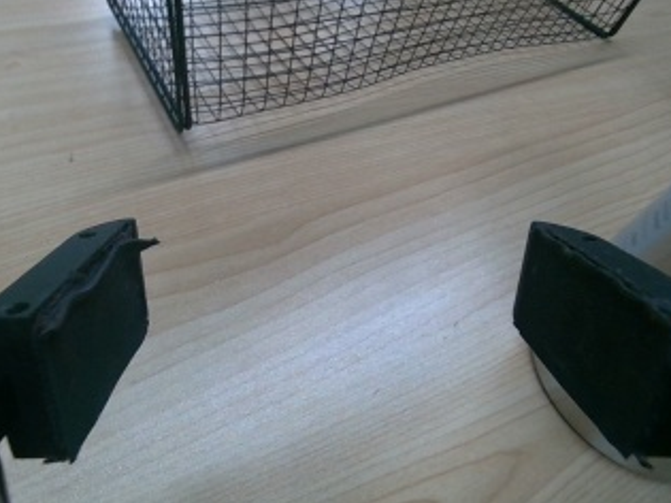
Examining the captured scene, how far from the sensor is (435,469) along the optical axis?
7.19 inches

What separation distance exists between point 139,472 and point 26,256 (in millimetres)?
115

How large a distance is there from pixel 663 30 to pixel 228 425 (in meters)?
0.521

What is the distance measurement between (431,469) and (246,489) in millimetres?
72

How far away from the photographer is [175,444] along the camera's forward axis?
17.4 centimetres

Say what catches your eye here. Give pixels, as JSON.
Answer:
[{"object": "basket", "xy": [363, 50]}]

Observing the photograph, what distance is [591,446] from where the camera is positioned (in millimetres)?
199

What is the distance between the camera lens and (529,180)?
294 mm

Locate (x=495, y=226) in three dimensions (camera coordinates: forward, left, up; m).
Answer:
(0.265, -0.089, 0.014)

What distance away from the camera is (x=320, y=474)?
0.175 meters

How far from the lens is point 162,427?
0.579 feet

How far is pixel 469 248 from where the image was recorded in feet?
0.831

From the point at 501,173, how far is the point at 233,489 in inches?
9.12

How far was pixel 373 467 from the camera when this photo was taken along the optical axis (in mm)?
180

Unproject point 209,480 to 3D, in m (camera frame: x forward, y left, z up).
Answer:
(0.169, 0.047, -0.086)
